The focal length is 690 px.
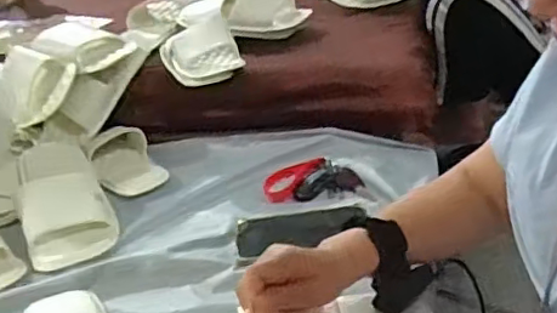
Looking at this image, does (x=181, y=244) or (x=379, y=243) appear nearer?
(x=379, y=243)

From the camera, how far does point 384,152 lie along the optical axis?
3.038 feet

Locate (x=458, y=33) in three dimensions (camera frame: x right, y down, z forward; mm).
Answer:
(314, -215, 1203)

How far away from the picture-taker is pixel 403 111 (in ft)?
3.089

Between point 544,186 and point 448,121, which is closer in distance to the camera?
point 544,186

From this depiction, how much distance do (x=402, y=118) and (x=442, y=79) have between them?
231mm

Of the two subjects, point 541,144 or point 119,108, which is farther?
point 119,108

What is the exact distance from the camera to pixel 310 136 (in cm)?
96.9

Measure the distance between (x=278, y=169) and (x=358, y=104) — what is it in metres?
0.152

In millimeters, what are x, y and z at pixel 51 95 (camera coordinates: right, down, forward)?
(-318, -86, 992)

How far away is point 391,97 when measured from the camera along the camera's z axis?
0.944m

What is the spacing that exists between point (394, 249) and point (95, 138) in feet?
1.752

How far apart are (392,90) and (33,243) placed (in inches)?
19.76

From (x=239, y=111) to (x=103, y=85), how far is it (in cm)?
20.3

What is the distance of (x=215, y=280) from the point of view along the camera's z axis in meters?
0.771

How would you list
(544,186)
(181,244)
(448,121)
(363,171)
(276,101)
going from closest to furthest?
(544,186) → (181,244) → (363,171) → (276,101) → (448,121)

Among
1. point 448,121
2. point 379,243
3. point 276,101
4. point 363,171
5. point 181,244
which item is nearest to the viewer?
point 379,243

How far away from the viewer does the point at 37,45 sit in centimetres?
104.4

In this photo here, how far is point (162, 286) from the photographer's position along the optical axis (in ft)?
2.555

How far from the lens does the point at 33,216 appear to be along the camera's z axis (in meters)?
0.867

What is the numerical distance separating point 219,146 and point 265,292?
1.415 ft

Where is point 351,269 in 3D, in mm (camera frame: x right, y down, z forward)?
(67, 105, 633)

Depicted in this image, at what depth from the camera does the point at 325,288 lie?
0.623 m
